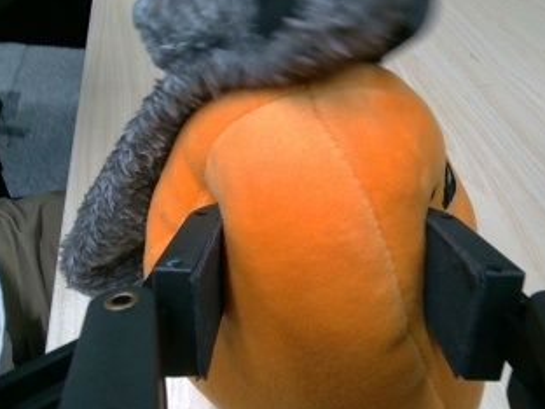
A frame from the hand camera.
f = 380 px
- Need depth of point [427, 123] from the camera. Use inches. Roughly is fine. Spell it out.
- Three inches.
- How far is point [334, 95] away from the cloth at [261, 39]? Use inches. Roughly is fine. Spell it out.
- One inch.
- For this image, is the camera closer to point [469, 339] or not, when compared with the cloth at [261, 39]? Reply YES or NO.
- YES.
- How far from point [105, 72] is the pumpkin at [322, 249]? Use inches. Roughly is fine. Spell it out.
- Twelve inches.
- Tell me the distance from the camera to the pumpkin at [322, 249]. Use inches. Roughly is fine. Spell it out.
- Three inches.
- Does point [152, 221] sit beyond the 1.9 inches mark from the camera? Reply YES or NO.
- YES.
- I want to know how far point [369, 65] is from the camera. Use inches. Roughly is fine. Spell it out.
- Three inches.
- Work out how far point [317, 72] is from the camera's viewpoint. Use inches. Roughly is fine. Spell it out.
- Three inches.
